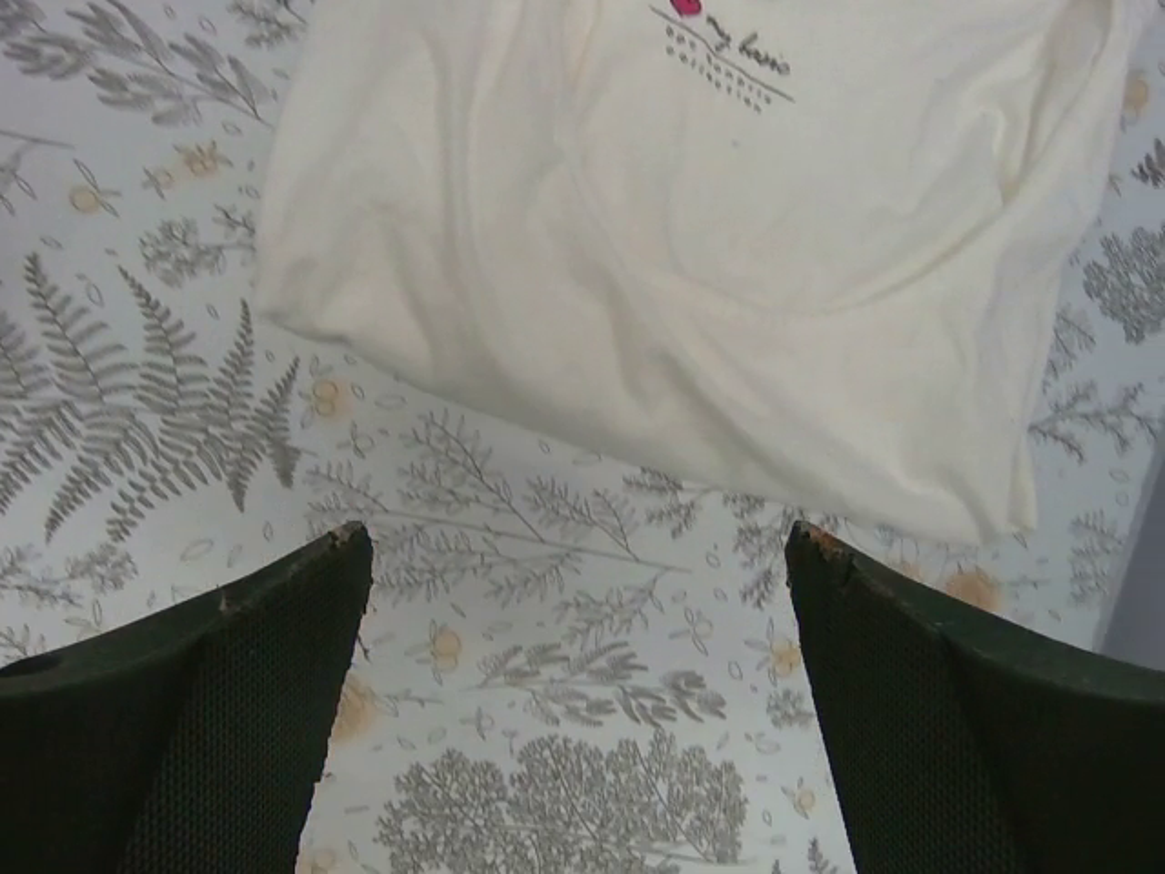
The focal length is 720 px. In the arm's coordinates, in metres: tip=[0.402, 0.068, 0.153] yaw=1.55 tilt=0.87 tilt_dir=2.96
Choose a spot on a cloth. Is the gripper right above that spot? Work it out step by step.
Cloth: at (747, 246)
Going straight down, the gripper lands at: (519, 486)
Gap right in the picture ≈ 0.087 m
Gap up in the picture ≈ 0.094 m
Picture right, in the arm's axes = (cos(yaw), sin(yaw)) = (cos(1.55), sin(1.55)) = (0.021, 1.000)
Picture up, in the arm's axes = (-sin(yaw), cos(yaw)) = (-1.000, 0.021)
Move = gap right × picture right + gap up × picture up = 0.087 × (0.021, 1.000) + 0.094 × (-1.000, 0.021) = (-0.092, 0.089) m
New position = tip + move = (0.402, 0.068) + (-0.092, 0.089) = (0.310, 0.157) m
Length of the move = √((-0.092)² + 0.089²) = 0.128 m
Lined up (within 0.02 m)? 0.128 ≥ 0.02, so no
